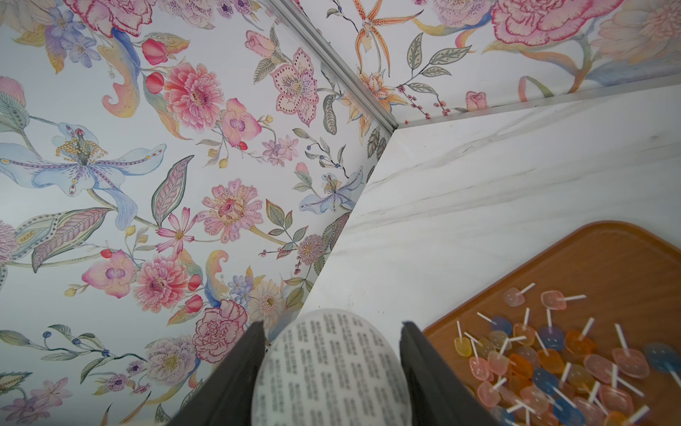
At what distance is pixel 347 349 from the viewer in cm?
8.3

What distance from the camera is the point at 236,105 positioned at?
590 millimetres

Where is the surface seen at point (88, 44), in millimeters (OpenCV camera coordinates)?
(-467, -284, 452)

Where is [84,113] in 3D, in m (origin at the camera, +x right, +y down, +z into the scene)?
(-0.482, -0.165, 0.462)

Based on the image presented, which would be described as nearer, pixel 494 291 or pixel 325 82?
pixel 494 291

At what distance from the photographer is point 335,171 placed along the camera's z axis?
0.752m

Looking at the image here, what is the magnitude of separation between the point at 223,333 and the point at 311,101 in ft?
2.125

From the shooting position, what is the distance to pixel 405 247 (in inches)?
19.75

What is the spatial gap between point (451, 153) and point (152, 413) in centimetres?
92.4

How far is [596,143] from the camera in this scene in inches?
13.24

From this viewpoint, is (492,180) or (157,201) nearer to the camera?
(492,180)

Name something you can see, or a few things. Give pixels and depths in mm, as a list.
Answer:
- tray (608, 265): 270 mm

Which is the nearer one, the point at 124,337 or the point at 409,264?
the point at 409,264

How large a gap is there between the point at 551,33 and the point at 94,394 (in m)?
1.078

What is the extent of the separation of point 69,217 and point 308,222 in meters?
0.517

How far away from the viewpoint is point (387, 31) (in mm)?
515

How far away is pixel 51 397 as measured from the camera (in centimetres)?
49.1

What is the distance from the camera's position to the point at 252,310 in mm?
678
